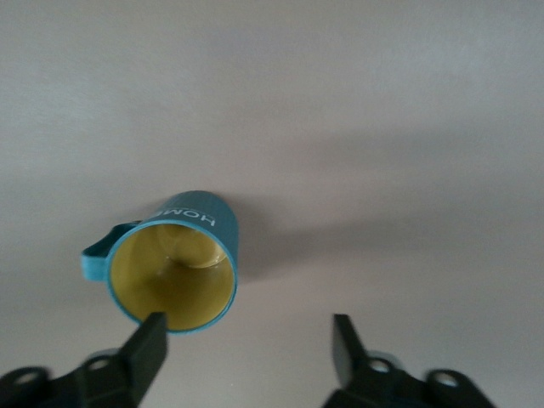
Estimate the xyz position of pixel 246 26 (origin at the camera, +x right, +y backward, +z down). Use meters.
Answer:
(-0.022, -0.259, -0.141)

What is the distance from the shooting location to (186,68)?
0.867 ft

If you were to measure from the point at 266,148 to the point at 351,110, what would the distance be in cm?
8.0

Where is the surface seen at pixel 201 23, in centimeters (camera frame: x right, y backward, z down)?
(-5.7, -25.6, -14.3)

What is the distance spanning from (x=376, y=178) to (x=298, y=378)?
23.0 cm

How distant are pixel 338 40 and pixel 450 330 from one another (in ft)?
1.03

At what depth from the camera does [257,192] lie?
296 mm

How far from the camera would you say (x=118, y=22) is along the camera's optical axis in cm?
25.2

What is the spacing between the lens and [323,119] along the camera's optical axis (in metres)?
0.28

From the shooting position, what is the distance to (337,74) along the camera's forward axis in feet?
0.90

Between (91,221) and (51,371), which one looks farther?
(51,371)

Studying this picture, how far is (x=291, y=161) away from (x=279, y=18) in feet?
0.38

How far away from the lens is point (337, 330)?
0.448ft

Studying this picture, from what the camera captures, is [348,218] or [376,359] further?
[348,218]

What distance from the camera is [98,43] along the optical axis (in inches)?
10.04

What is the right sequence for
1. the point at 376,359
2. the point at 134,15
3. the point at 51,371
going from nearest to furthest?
the point at 376,359, the point at 134,15, the point at 51,371

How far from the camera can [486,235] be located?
32.3 centimetres

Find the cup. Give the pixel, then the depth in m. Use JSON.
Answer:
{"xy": [183, 256], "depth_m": 0.308}
